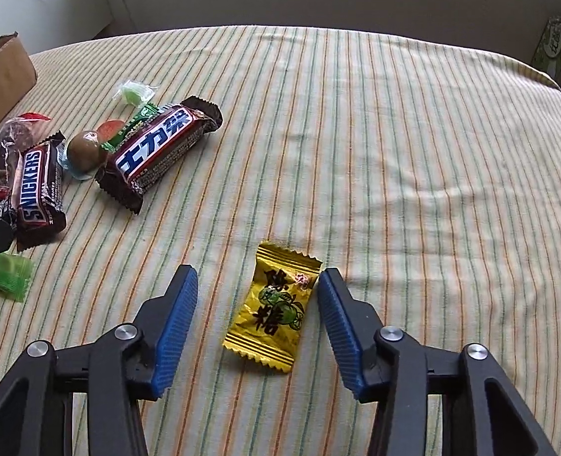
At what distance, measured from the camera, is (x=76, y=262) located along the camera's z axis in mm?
133

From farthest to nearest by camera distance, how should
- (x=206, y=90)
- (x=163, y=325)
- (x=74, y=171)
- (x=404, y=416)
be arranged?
(x=206, y=90), (x=74, y=171), (x=163, y=325), (x=404, y=416)

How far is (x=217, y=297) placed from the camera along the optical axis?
0.127 meters

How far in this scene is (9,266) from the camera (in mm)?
124

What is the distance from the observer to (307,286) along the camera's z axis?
0.121 metres

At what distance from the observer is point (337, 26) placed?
550mm

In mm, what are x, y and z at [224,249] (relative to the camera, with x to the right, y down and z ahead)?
(-25, 10, 139)

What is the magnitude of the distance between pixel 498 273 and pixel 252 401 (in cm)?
13.0

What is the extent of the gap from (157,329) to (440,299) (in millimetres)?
116

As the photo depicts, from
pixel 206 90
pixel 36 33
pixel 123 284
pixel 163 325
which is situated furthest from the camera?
pixel 36 33

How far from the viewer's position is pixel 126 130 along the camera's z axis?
16.4 centimetres

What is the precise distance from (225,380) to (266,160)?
0.113 meters

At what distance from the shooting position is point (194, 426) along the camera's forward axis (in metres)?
0.100

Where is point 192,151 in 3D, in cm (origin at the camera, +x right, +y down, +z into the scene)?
(-5.1, -4.4, 16.8)

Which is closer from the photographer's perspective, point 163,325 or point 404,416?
point 404,416

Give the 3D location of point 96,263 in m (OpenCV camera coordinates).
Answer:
(-0.091, 0.020, 0.133)

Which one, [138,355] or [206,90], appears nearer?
[138,355]

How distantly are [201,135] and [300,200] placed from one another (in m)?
0.074

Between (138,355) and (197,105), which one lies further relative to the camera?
(197,105)

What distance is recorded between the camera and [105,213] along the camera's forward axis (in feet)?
0.487

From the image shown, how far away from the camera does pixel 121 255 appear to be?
0.446ft

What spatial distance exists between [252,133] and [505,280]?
165 millimetres

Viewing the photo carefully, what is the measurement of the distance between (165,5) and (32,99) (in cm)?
49.9
